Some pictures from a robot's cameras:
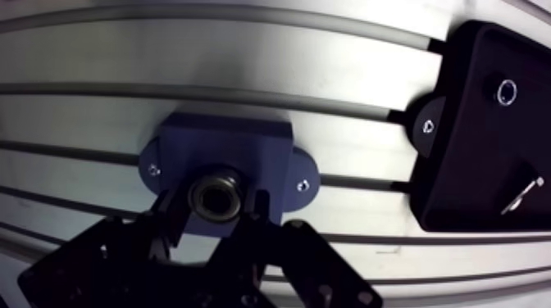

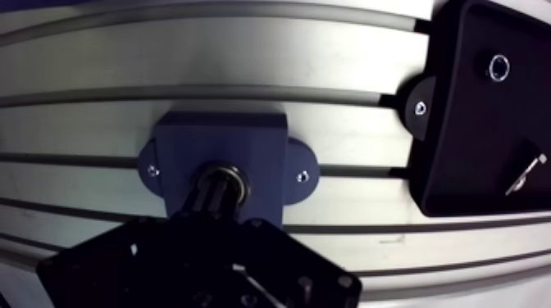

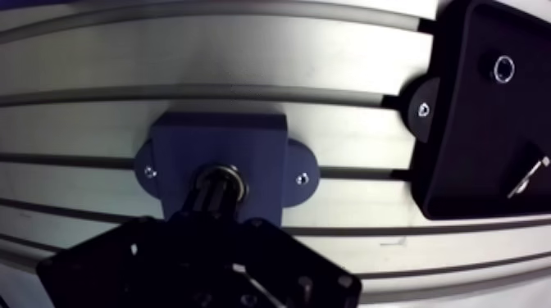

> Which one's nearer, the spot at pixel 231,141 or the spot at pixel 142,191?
The spot at pixel 231,141
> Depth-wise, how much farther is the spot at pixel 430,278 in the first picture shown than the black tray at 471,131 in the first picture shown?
7.8 cm
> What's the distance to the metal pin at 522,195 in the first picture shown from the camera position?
19.5 cm
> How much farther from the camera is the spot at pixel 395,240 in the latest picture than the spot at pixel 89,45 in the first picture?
6.4 cm
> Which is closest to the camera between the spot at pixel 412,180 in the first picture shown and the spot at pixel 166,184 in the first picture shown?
The spot at pixel 166,184 in the first picture shown
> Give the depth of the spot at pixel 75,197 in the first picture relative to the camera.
21.9 cm
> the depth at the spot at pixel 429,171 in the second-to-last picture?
18.4 cm
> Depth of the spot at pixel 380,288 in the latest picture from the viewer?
25.7 cm
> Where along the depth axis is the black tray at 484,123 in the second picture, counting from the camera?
18.4 cm
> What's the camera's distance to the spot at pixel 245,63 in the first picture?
17.3 cm
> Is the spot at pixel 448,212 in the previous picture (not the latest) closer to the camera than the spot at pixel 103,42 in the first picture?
No
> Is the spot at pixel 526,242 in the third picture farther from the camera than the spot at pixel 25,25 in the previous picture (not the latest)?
Yes
